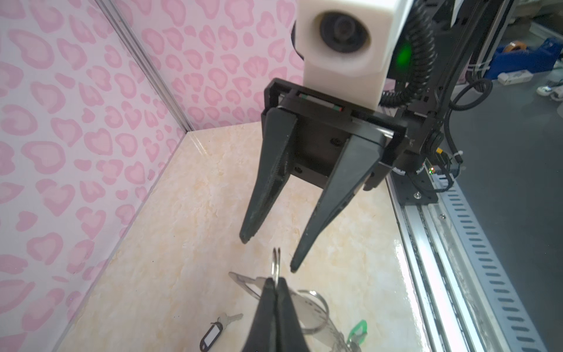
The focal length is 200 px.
The actual distance between the spot at pixel (485, 166) and the black-tag key near (212, 333) is close to 0.645m.
Between the spot at pixel (181, 41) and the black-tag key near (212, 333), the one lying at greater depth is the spot at pixel (181, 41).
As the crow flies, the spot at pixel (107, 38) to the spot at pixel (147, 306) is 0.710m.
distance from the spot at pixel (484, 170) to the spot at pixel (441, 104) is roughly 0.221m
The distance between the camera and the spot at pixel (441, 104) comes out to 0.327m.
